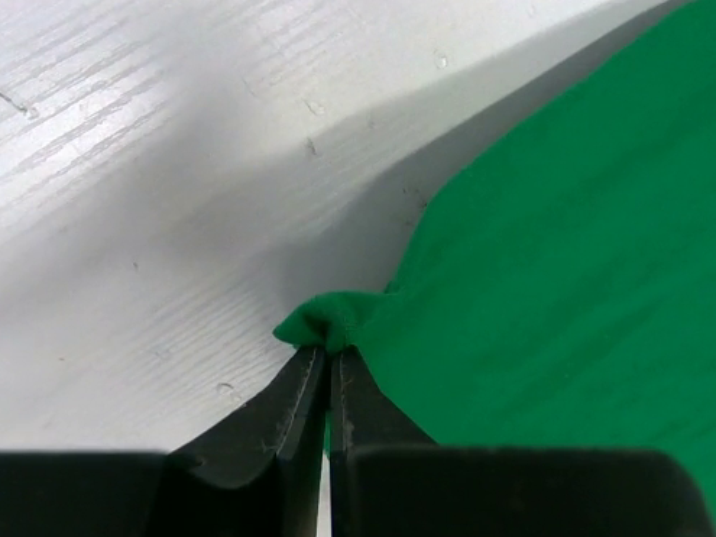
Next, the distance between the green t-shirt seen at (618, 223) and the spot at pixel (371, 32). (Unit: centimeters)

12.0 cm.

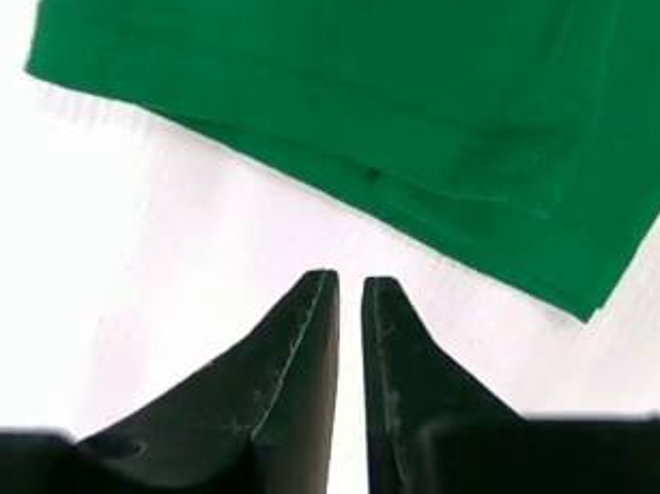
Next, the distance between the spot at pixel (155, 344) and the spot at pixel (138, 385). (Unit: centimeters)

1.7 cm.

